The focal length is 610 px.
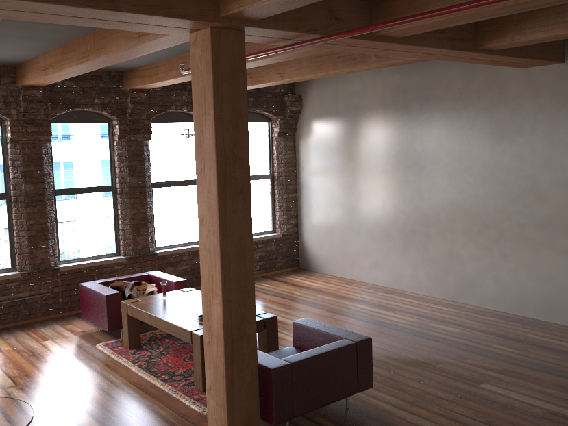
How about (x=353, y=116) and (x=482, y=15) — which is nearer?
(x=482, y=15)

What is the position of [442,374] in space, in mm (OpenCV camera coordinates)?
(1523, 1557, 5867)

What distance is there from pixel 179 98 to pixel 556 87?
5.30m

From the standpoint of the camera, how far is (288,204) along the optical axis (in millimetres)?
10827

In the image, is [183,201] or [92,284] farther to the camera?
[183,201]

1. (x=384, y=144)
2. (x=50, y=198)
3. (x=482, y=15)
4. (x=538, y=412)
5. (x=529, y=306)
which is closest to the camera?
(x=482, y=15)

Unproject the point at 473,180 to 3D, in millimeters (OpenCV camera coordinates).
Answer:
(2511, -433, 8036)

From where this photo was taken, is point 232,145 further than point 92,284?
No

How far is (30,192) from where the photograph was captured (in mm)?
8080

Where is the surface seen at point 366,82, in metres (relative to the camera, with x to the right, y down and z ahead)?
(1.28, -2.03, 9.36)

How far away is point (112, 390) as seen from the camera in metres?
5.79

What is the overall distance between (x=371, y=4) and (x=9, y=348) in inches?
219

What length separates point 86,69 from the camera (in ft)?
21.1

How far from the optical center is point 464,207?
26.9ft

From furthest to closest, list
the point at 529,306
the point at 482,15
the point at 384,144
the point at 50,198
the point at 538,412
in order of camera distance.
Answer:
the point at 384,144, the point at 50,198, the point at 529,306, the point at 538,412, the point at 482,15

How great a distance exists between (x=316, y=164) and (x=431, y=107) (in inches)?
103

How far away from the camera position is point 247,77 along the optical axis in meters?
8.83

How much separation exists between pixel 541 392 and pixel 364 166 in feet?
16.1

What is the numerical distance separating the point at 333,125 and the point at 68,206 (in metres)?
4.34

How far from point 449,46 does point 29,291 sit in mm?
6150

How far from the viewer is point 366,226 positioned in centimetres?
967

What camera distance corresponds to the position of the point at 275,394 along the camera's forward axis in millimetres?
4564

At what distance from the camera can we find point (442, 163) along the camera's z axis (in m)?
8.39
